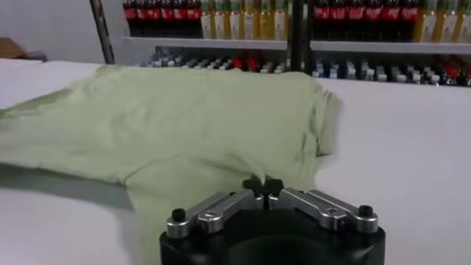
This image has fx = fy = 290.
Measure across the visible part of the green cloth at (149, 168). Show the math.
Physical size ~ 38.4 cm
Endpoints: (16, 164), (312, 175)
Apparent size = sqrt((312 - 16)**2 + (175 - 164)**2) = 296 px
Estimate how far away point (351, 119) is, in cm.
46.5
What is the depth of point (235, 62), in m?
1.42
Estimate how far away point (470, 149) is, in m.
0.38
